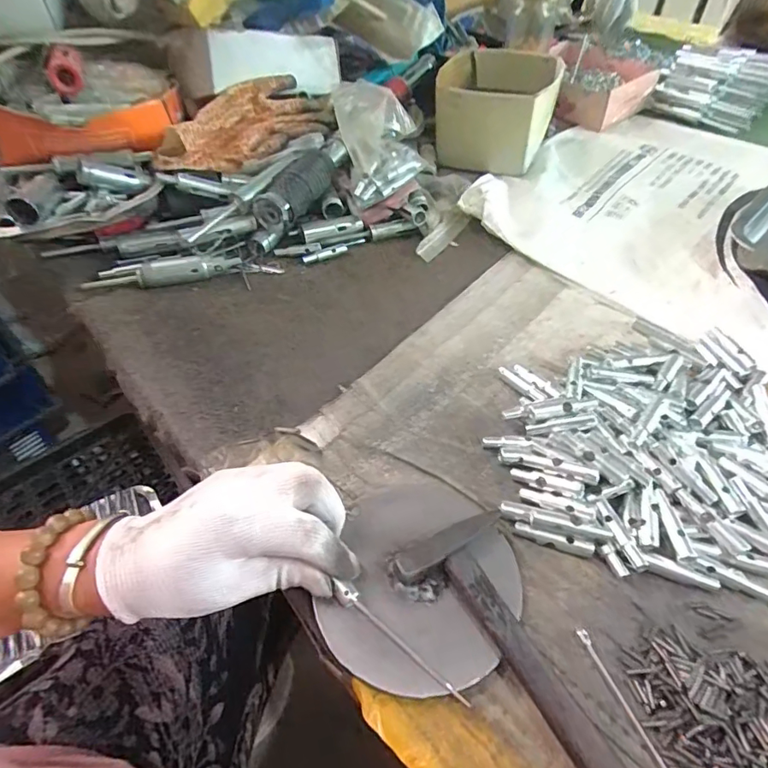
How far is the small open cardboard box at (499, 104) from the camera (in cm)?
69.9
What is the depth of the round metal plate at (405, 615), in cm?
30.9
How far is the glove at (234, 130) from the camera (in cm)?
56.3
